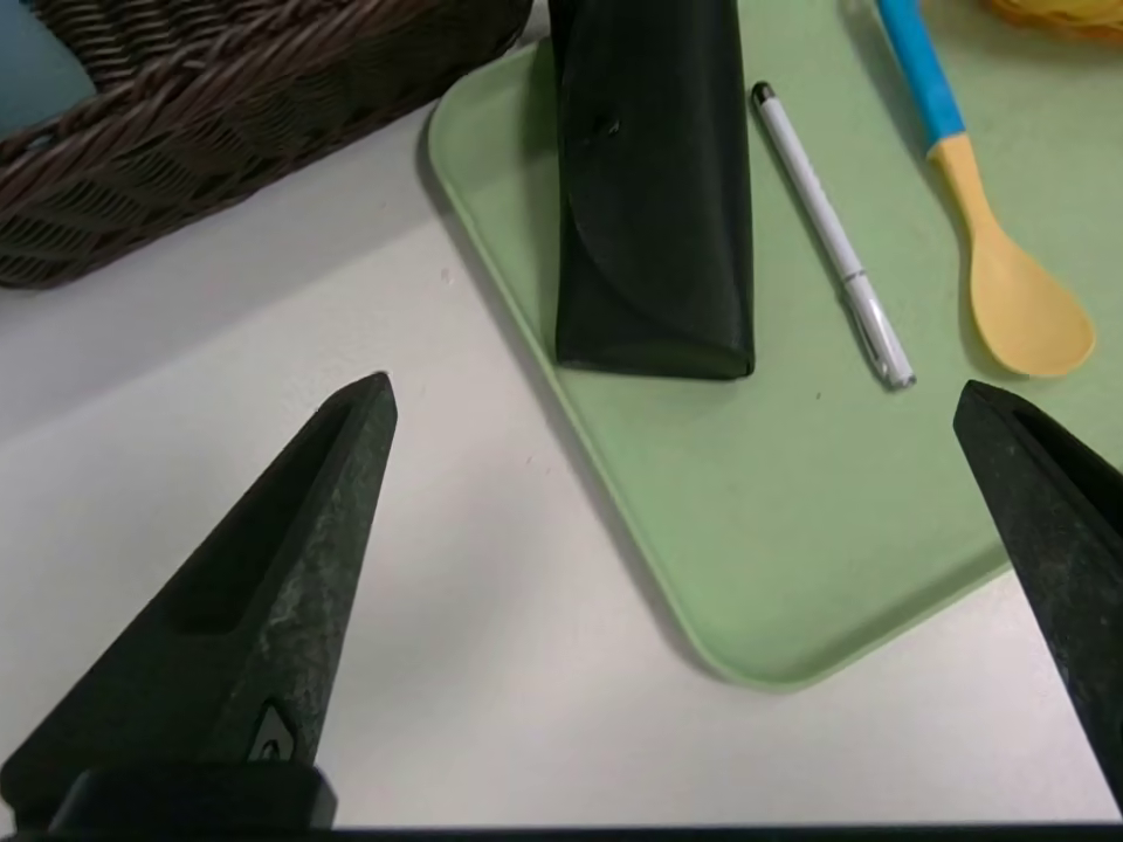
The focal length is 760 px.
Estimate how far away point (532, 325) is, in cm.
29.7
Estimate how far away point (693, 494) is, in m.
0.28
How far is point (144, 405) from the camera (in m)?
0.29
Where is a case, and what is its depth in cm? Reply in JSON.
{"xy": [649, 186], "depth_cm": 26.7}
